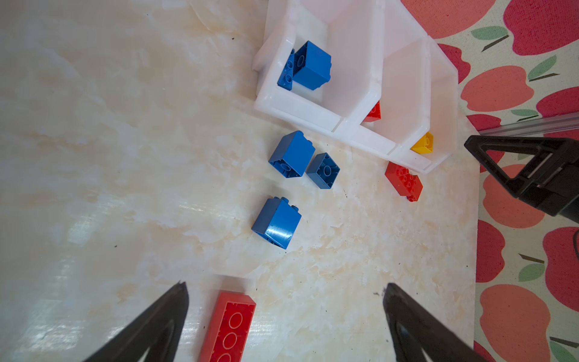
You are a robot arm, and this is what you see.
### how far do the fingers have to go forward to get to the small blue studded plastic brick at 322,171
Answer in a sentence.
Measured along the approach axis, the fingertips are short of the small blue studded plastic brick at 322,171 by 16.9 cm.

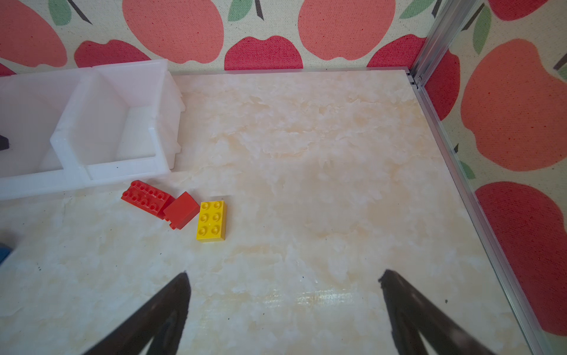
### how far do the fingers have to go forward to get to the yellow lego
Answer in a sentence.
Measured along the approach axis, the fingertips are short of the yellow lego by 14.4 cm.

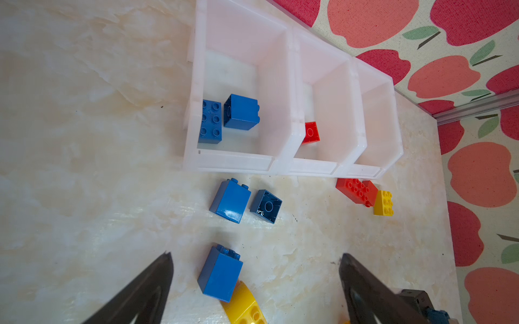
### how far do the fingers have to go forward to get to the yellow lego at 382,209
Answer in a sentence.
Measured along the approach axis, the fingertips are short of the yellow lego at 382,209 by 21.7 cm.

